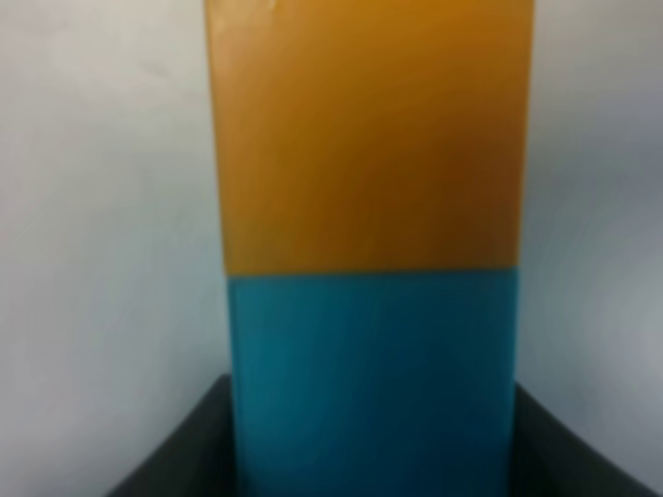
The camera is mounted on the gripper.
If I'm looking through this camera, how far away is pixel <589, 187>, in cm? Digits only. 14.2
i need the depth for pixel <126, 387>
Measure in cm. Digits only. 14.1
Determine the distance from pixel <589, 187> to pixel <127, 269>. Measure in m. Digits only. 0.103
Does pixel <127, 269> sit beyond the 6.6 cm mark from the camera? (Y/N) Y
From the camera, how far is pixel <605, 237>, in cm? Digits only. 14.4
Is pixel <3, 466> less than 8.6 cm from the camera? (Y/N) N
